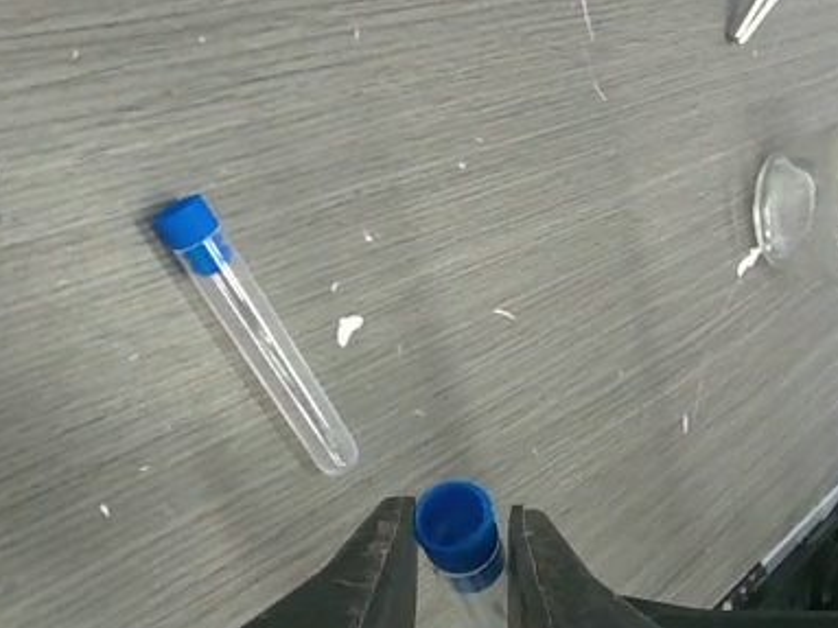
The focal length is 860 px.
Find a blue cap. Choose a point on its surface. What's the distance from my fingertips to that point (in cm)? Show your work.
Where the fingertips would meet: at (455, 519), depth ≈ 14.9 cm
Blue cap: at (456, 521), depth ≈ 13.8 cm
Ahead = object depth - fingertip depth = 13.8 - 14.9 = -1.1 cm
Right of the fingertips ≈ 0.0 cm
Down from the fingertips ≈ -0.1 cm
Straight-line distance = sqrt(ahead^2 + right^2 + down^2) = sqrt((-1.1)^2 + 0.0^2 + (-0.1)^2) = 1.1 cm
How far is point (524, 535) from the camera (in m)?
0.12
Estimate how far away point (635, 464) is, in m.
0.35
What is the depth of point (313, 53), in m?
0.23
